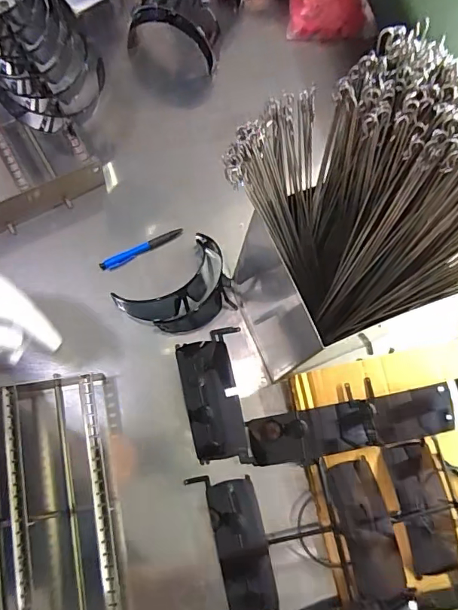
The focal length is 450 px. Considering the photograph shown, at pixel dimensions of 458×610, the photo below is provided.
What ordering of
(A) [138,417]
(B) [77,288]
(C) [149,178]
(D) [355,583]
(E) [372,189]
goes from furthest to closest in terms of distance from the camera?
(A) [138,417] → (C) [149,178] → (B) [77,288] → (D) [355,583] → (E) [372,189]

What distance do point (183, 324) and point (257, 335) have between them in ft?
0.34

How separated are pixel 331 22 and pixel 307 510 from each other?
749 mm

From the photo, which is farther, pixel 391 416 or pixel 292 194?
pixel 391 416

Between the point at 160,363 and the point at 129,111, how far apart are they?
60.9cm

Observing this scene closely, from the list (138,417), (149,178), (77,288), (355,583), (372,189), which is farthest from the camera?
(138,417)

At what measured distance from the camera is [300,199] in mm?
453

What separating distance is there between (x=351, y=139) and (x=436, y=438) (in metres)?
0.38

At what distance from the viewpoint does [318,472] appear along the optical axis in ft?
1.79

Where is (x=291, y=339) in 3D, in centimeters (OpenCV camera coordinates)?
(8.6, 4.9, 63.0)

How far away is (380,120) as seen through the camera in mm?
364

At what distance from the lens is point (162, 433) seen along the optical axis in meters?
1.13

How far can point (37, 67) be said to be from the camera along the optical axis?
0.62 meters

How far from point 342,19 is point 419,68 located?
0.50 metres

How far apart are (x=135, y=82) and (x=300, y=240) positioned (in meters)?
0.49

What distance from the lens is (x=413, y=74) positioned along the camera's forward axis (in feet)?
1.17

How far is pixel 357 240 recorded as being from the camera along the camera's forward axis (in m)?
0.45

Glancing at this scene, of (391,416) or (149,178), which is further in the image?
(149,178)

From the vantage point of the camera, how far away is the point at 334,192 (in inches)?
17.59

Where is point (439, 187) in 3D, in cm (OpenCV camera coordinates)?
(16.8, -9.3, 37.8)

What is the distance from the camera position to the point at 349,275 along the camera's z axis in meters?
0.47

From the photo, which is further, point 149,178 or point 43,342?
point 149,178

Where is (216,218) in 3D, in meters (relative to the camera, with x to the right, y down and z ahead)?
(-0.020, -0.128, 0.681)
